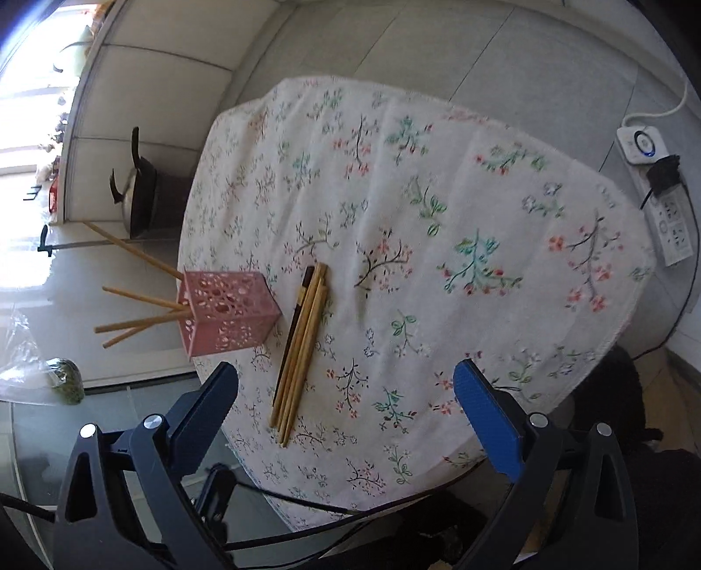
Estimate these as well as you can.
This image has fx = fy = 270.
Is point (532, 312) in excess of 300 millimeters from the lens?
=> Nope.
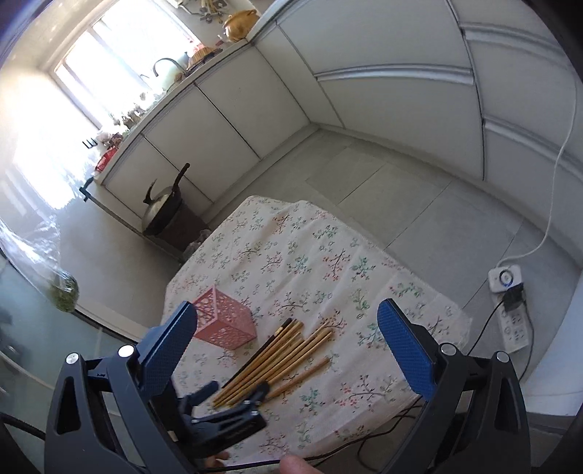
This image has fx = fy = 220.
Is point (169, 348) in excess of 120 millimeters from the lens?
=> Nope.
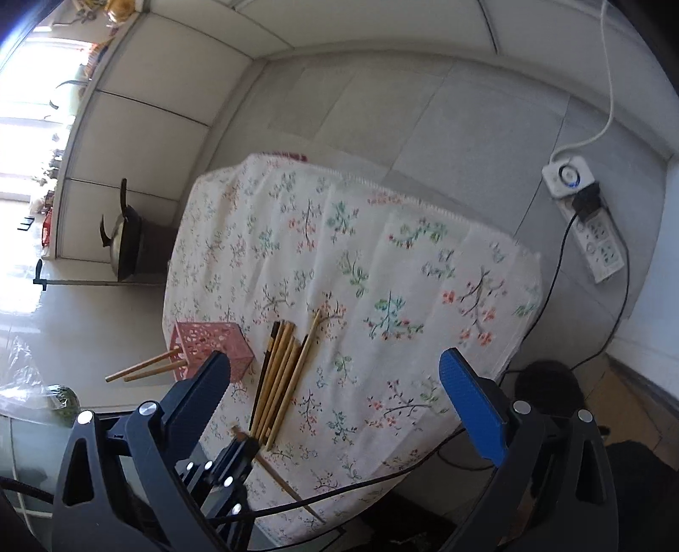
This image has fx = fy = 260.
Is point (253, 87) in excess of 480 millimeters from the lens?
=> Yep.
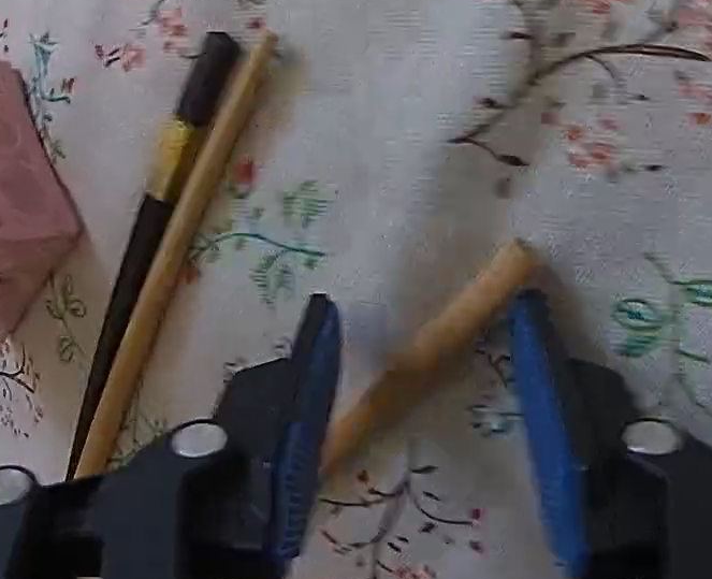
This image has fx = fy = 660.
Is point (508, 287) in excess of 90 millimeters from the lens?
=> Yep.
